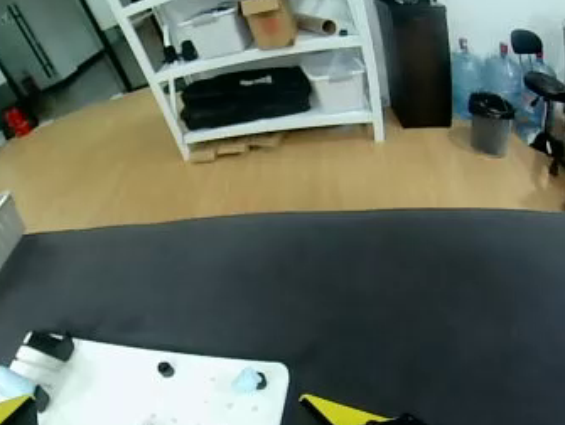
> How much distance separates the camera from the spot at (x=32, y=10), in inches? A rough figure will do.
103 in
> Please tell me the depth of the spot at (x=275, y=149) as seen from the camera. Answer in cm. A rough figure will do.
193 cm
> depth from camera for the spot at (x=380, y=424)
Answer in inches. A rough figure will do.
3 in
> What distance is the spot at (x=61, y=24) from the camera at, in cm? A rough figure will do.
281 cm
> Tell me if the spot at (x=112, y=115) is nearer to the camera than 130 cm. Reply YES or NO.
NO
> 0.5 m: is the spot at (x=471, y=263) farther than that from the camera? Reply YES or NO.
NO
